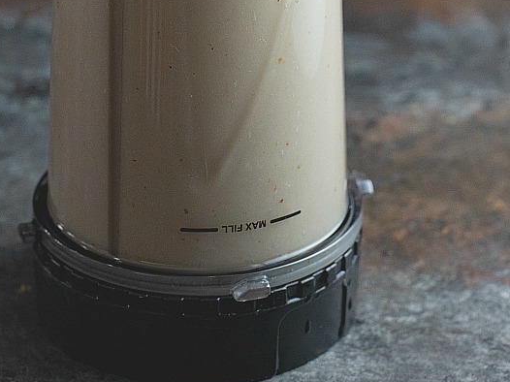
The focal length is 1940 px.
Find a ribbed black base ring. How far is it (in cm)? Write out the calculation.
Pixel: (193, 324)
Endpoints: (42, 318), (347, 327)
Apparent size = √((347 - 42)² + (327 - 318)²) = 305 px
Physical size ≈ 10.0 cm
Depth = focal length × physical size / apparent size = 1940 × 10.0 / 305 = 63.6 cm
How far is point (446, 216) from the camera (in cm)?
73.7
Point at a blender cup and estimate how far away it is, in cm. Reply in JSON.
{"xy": [195, 8], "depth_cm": 59.8}
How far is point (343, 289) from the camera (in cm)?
65.1
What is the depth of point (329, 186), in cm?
64.2
